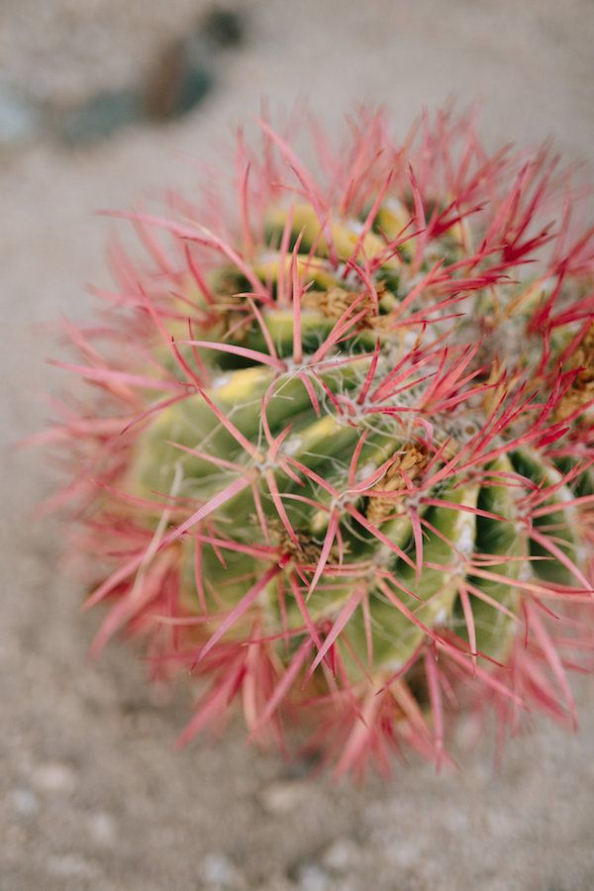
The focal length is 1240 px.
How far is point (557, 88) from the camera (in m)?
0.737
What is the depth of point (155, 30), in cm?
74.8
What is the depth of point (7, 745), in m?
0.541
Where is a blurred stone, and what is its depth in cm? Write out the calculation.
Location: (99, 117)
Endpoints: (60, 135), (138, 100)
Size in the image = √((138 − 60)² + (135 − 100)²) = 85 px
Physical size ≈ 5.0 cm
Depth = focal length × physical size ÷ size in the image = 1240 × 5.0 ÷ 85 = 72.9 cm
